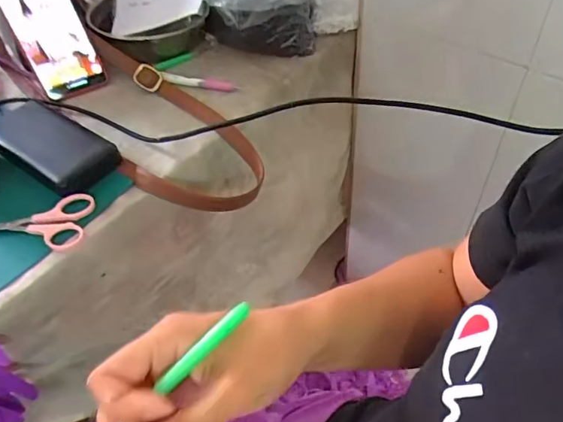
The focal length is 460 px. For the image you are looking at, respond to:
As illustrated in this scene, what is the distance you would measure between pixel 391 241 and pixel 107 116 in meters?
0.64

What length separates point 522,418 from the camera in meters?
0.20

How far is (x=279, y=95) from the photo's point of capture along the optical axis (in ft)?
1.97

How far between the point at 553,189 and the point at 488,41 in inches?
15.11

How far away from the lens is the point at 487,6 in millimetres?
502

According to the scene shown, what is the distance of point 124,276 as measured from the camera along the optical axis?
0.52 meters

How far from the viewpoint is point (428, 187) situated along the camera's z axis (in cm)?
78.8

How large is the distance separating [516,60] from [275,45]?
32.7cm

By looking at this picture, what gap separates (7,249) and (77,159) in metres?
0.10

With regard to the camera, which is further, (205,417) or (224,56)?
(224,56)

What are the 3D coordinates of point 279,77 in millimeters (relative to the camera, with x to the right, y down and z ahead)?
(-1, -177, 607)

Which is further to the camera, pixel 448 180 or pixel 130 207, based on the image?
pixel 448 180

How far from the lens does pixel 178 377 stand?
0.25 metres

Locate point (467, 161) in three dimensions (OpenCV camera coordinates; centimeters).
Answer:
(30.8, -8.2, 72.5)

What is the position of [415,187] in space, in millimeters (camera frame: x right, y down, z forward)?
(242, -42, 807)

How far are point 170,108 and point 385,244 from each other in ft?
1.98

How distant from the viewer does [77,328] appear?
50.5cm

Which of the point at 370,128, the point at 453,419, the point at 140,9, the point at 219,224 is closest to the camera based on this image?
the point at 453,419

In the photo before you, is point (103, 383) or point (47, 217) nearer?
point (103, 383)

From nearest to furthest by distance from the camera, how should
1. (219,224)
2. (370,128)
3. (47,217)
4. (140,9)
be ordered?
(47,217) < (219,224) < (140,9) < (370,128)

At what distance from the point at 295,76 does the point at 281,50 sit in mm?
40

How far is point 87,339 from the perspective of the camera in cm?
52.5

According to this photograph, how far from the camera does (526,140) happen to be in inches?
27.55
